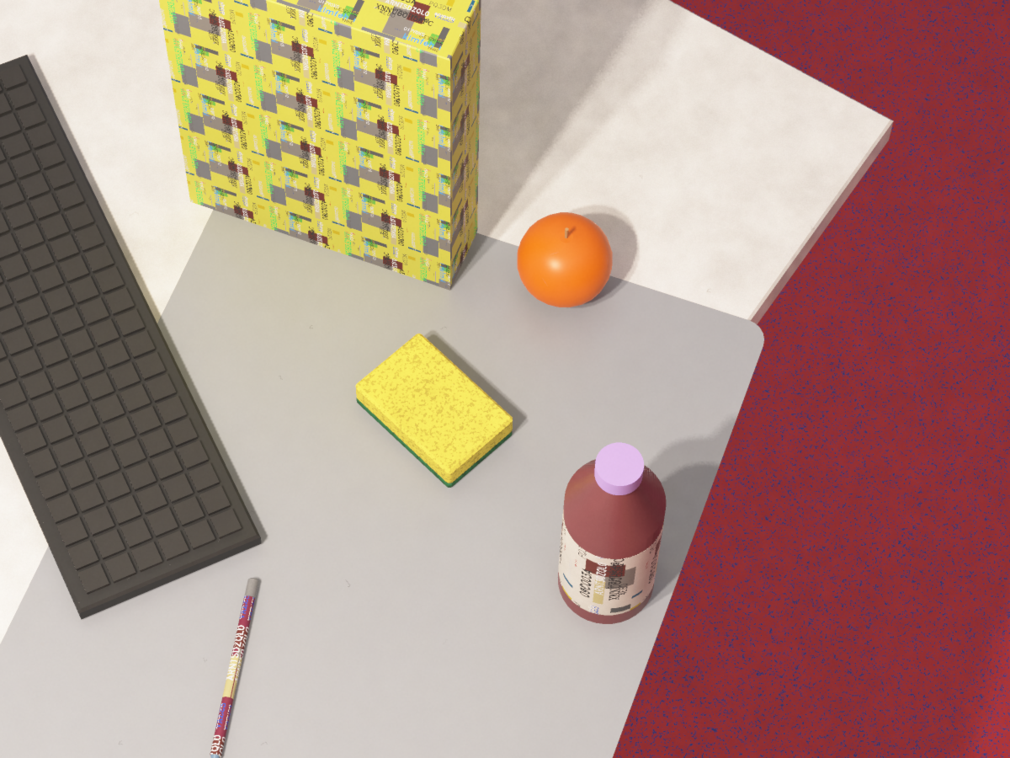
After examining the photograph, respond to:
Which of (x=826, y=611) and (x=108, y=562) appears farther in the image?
(x=826, y=611)

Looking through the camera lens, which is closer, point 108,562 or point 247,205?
point 108,562

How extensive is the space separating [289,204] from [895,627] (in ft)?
3.478

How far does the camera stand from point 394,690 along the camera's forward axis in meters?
1.810

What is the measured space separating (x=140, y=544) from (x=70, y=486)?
0.065m

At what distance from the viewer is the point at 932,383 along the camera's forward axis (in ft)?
9.516

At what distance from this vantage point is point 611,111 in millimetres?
2031

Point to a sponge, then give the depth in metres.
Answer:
[434,410], 1.882 metres

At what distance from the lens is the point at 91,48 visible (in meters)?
2.050

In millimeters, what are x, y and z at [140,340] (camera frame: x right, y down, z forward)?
(-253, -27, 1913)

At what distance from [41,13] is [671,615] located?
3.315ft

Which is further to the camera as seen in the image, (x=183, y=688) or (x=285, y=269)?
(x=285, y=269)

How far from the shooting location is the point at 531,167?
79.01 inches

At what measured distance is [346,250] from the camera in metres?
1.962

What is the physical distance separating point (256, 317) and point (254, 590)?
0.699ft

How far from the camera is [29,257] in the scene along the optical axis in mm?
1943

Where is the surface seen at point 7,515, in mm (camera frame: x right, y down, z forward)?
(-336, 92, 1866)

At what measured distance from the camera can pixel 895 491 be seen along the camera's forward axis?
283.9 centimetres
